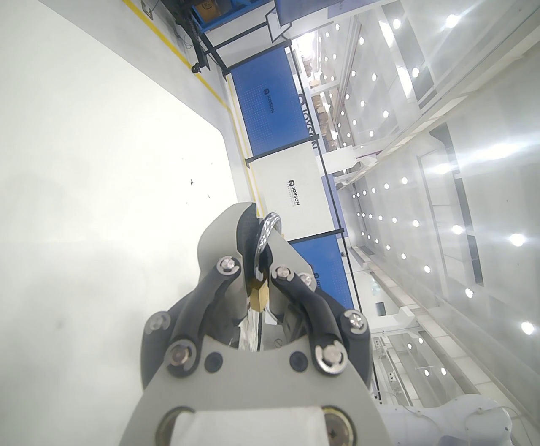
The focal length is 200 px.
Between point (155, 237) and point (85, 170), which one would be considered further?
point (155, 237)

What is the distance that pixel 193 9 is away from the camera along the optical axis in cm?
207.2

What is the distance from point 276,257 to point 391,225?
6745 mm

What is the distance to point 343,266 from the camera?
2953 millimetres

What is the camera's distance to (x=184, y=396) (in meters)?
0.05

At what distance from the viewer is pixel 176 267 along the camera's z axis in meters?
0.34

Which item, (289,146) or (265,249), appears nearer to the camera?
(265,249)

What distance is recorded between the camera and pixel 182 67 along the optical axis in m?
1.94

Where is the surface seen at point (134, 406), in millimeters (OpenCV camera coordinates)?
(-148, 213, 216)

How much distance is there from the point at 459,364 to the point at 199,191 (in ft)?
20.23

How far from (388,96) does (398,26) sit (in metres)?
1.28

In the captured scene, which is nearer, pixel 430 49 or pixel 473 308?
pixel 430 49

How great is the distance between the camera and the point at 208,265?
9.8cm

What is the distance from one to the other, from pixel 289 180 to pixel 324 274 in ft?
4.98

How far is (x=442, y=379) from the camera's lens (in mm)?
4068

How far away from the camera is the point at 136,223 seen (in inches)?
11.21

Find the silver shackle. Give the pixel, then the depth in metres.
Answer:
(266, 235), 0.117 metres

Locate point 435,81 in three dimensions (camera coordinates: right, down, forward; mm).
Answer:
(3100, -2522, 3335)
